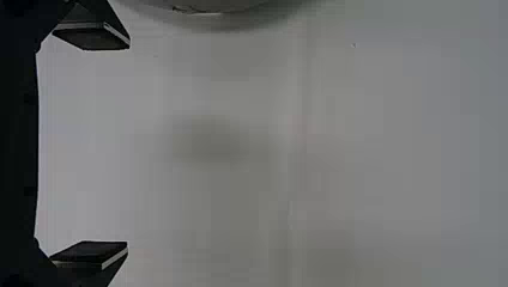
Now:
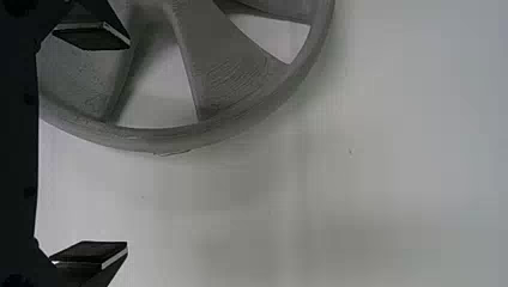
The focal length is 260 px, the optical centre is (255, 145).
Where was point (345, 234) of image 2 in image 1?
[343, 117]
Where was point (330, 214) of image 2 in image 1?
[330, 97]
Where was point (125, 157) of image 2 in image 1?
[142, 20]
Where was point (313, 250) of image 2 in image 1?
[312, 126]
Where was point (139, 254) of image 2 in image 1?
[148, 108]
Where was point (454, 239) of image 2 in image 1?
[444, 136]
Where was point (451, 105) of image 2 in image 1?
[453, 18]
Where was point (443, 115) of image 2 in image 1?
[445, 25]
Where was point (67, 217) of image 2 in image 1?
[83, 67]
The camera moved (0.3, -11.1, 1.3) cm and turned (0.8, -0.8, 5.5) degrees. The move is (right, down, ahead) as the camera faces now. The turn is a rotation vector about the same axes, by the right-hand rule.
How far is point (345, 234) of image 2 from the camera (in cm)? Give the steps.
In image 1: (343, 117)
Lens distortion: small
With the camera's turn undone = (343, 117) rotated by (-0.8, 0.8, -5.5) degrees = (344, 112)
Disparity in y = 112 - 234 = -122 px
Pixels from centre = 112 - 145 = -33 px
Depth = (focal length · move down - pixels from centre · move ahead) / disparity = (260 · (-11.1) - (-33) · 1.3) / (-122) = (-2886 - (-42.9)) / (-122) = -2843.1 / (-122) = 23.3 cm
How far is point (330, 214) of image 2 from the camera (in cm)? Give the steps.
In image 1: (330, 97)
Lens distortion: small
With the camera's turn undone = (330, 97) rotated by (-0.8, 0.8, -5.5) degrees = (329, 93)
Disparity in y = 93 - 214 = -121 px
Pixels from centre = 93 - 145 = -52 px
Depth = (focal length · move down - pixels from centre · move ahead) / disparity = (260 · (-11.1) - (-52) · 1.3) / (-121) = (-2886 - (-67.6)) / (-121) = -2818.4 / (-121) = 23.3 cm
